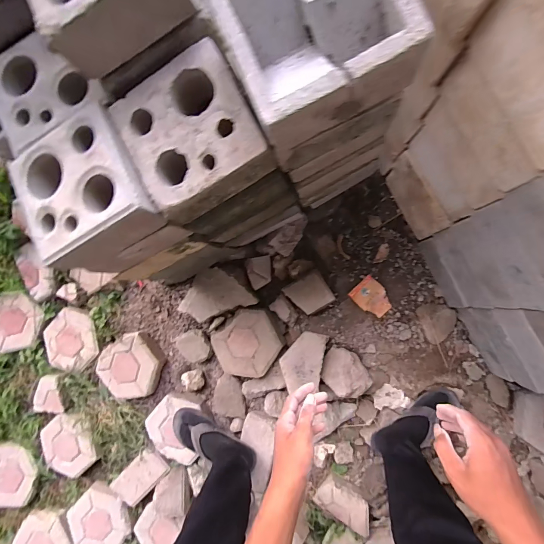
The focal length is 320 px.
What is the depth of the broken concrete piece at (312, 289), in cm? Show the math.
Endpoints: (293, 303), (326, 283)
Actual size ≈ 11.3 cm
Apparent size = √((326 − 293)² + (303 − 283)²) = 39 px
Distance from the camera = focal length × actual size ÷ apparent size = 320 × 11.3 ÷ 39 = 92.7 cm
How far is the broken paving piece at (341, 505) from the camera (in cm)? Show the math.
Endpoints: (314, 494), (369, 533)
Actual size ≈ 20.0 cm
Apparent size = √((369 − 314)² + (533 − 494)²) = 67 px
Distance from the camera = focal length × actual size ÷ apparent size = 320 × 20.0 ÷ 67 = 95.5 cm
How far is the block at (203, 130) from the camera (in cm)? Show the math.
Endpoints: (159, 69), (232, 197)
Actual size ≈ 24.0 cm
Apparent size = √((232 − 159)² + (197 − 69)²) = 147 px
Distance from the camera = focal length × actual size ÷ apparent size = 320 × 24.0 ÷ 147 = 52.2 cm
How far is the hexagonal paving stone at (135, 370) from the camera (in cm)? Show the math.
Endpoints: (96, 362), (165, 362)
Actual size ≈ 21.8 cm
Apparent size = 165 − 96 = 69 px
Distance from the camera = focal length × actual size ÷ apparent size = 320 × 21.8 ÷ 69 = 101.1 cm
